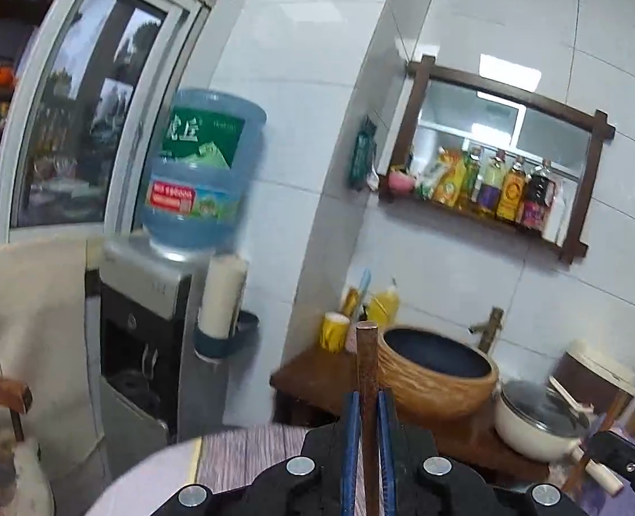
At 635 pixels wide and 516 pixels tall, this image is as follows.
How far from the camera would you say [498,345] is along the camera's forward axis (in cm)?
108.2

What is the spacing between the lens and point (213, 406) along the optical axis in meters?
0.977

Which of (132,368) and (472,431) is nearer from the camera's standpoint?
(472,431)

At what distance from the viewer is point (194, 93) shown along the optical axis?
0.725 meters

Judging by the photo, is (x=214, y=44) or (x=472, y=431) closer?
(x=472, y=431)

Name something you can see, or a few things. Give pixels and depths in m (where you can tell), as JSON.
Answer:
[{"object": "dark brown chopstick", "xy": [367, 378]}, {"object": "wall shelf", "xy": [482, 219], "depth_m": 1.008}, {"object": "water dispenser", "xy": [152, 338]}]

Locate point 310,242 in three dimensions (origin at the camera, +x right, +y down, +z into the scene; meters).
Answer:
(-0.018, -0.042, 0.921)

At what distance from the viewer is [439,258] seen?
115.6 centimetres

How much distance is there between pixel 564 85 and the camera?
936mm

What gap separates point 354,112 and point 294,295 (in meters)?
0.516

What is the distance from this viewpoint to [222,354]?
2.590 feet

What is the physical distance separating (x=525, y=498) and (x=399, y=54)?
1254mm

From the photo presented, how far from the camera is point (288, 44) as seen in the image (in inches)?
35.53

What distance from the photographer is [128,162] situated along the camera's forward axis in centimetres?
88.3

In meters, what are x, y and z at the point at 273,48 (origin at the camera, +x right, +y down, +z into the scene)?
(-0.153, -0.640, 0.922)

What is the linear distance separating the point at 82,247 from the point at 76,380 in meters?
0.384

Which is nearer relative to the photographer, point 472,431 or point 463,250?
point 472,431

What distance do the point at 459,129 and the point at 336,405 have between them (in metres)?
0.987
